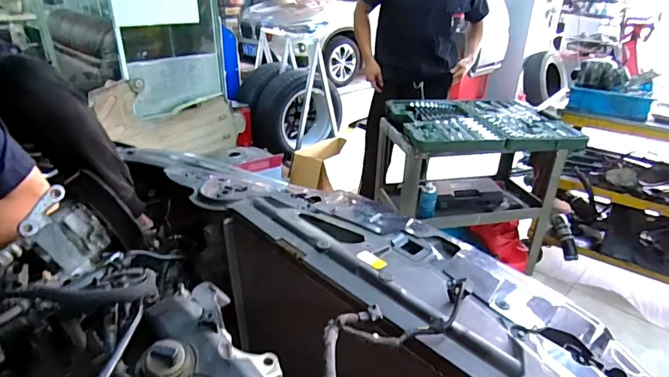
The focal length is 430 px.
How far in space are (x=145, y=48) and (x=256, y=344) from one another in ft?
6.39

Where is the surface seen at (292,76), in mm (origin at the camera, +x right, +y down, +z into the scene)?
(-266, -714, 2716)

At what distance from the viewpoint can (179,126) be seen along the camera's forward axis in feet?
7.78

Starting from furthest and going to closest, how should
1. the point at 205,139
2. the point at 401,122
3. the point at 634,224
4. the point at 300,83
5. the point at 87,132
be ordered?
1. the point at 300,83
2. the point at 205,139
3. the point at 634,224
4. the point at 401,122
5. the point at 87,132

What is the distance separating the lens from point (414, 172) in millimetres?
1577

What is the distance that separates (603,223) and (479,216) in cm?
80.0

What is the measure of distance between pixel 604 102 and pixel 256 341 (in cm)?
158.9

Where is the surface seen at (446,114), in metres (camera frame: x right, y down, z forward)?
(0.453, -0.302, 1.733)

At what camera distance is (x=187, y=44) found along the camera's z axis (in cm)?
229.7

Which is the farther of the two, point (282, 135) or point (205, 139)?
point (282, 135)

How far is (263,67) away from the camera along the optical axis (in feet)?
8.93

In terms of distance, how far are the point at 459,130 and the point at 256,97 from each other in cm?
162.5

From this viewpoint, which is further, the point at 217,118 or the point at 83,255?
the point at 217,118

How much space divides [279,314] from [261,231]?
0.618 feet

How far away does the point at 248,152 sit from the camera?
2.50 meters

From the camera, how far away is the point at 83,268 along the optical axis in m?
0.52

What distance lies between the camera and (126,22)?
6.774 ft

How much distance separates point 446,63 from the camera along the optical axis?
1.89 meters

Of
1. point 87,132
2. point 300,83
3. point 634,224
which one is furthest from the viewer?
point 300,83

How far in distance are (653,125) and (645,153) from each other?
0.29 metres

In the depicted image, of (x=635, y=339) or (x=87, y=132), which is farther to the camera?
(x=635, y=339)

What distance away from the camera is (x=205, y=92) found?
2.43 m

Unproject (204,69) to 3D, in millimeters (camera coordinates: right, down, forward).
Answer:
(-725, -666, 2381)
